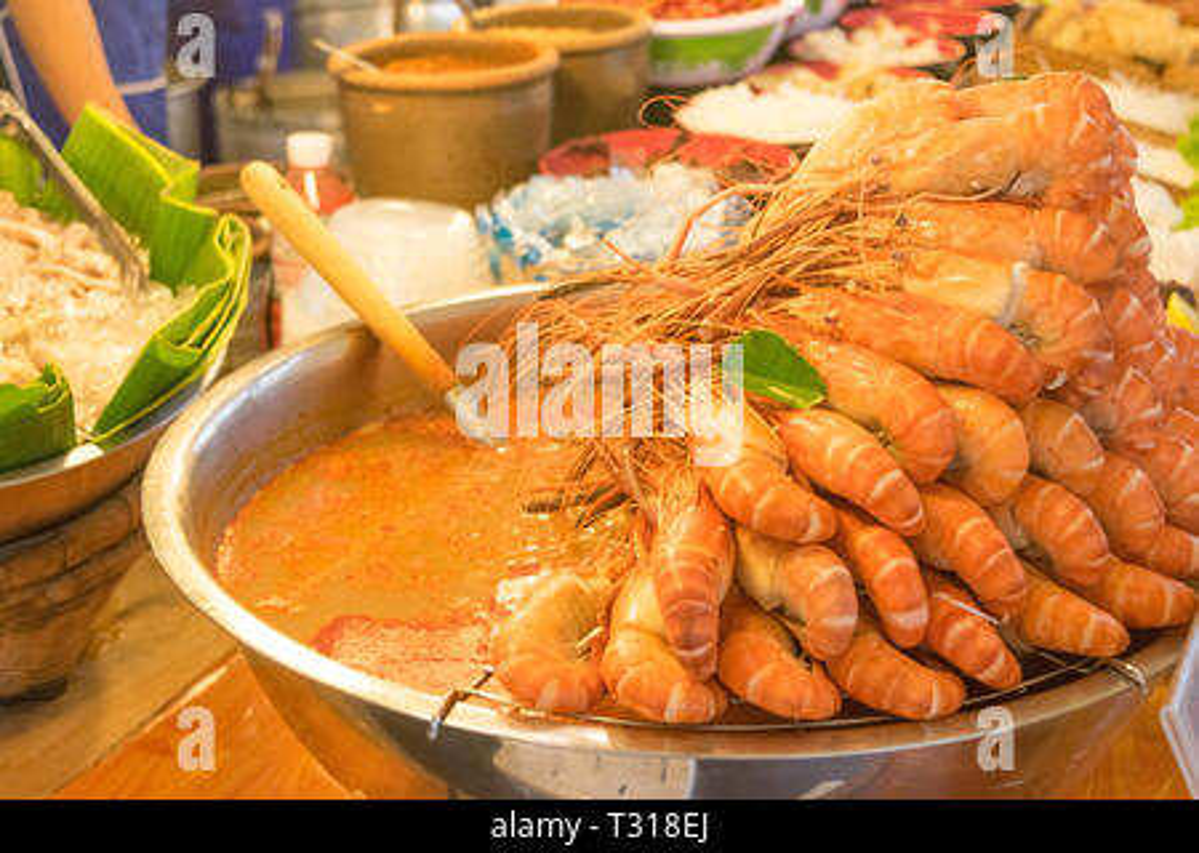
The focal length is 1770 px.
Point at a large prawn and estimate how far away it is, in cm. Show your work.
Location: (923, 337)
Opposite edges: (790, 299), (1043, 374)
Size in pixels = √((1043 − 790)² + (374 − 299)²) = 264 px
Physical size ≈ 12.6 cm
Depth = focal length × physical size / size in pixels = 1770 × 12.6 / 264 = 84.5 cm
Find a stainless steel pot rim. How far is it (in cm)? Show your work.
Location: (488, 718)
Opposite edges: (145, 510), (1152, 678)
Size in pixels = √((1152 − 145)² + (678 − 510)²) = 1021 px
Physical size ≈ 46.6 cm
Depth = focal length × physical size / size in pixels = 1770 × 46.6 / 1021 = 80.8 cm
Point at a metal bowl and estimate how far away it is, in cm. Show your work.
Location: (544, 745)
Opposite edges: (145, 489), (1056, 793)
Size in pixels = √((1056 − 145)² + (793 − 489)²) = 960 px
Physical size ≈ 43.2 cm
Depth = focal length × physical size / size in pixels = 1770 × 43.2 / 960 = 79.7 cm
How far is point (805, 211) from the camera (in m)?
0.905
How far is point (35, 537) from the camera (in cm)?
106.6
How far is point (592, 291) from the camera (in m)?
0.971
